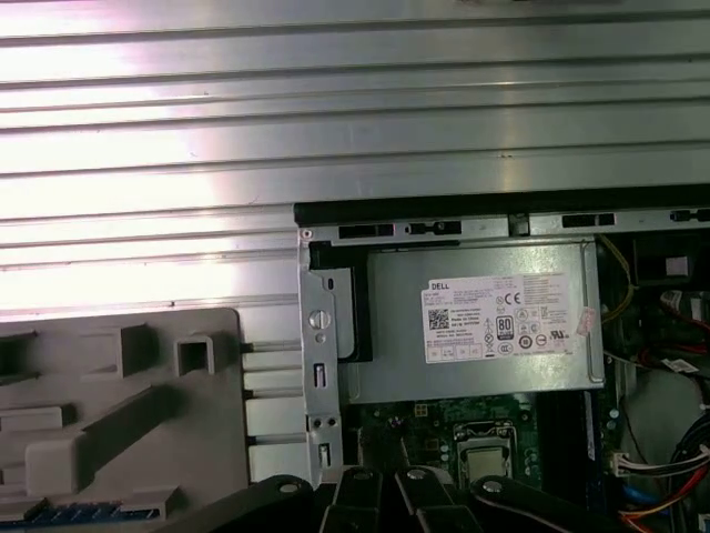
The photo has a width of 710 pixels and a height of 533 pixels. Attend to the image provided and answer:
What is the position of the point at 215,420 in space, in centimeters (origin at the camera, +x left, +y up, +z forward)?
(11.6, -12.5, 36.9)

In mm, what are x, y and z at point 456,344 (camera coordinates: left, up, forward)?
(-53, -37, 225)

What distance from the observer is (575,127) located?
390mm

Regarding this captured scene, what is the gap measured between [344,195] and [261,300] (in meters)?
0.115

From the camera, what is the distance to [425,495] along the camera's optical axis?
0.100 meters

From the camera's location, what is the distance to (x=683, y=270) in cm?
23.1

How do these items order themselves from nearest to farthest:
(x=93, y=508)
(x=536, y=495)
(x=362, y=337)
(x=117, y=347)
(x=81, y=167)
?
(x=536, y=495) < (x=362, y=337) < (x=117, y=347) < (x=93, y=508) < (x=81, y=167)

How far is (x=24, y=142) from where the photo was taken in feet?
1.249

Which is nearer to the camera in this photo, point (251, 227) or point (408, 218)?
point (408, 218)

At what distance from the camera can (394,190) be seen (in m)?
0.385

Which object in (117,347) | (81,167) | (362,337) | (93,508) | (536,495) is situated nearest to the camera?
(536,495)

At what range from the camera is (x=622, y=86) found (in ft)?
1.285

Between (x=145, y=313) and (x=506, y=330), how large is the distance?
0.295 metres

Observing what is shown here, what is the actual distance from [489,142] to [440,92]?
0.062m

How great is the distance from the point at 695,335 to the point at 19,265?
58.3 centimetres

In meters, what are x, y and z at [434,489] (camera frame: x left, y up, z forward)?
(-0.019, -0.052, 0.104)

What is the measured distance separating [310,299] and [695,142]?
0.397m

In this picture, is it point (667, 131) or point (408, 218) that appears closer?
point (408, 218)

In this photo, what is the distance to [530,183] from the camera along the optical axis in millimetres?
388

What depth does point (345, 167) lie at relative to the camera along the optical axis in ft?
1.261

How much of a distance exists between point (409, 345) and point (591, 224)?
109 mm

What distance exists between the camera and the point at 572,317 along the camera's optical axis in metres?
0.226

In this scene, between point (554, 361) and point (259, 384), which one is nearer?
point (554, 361)
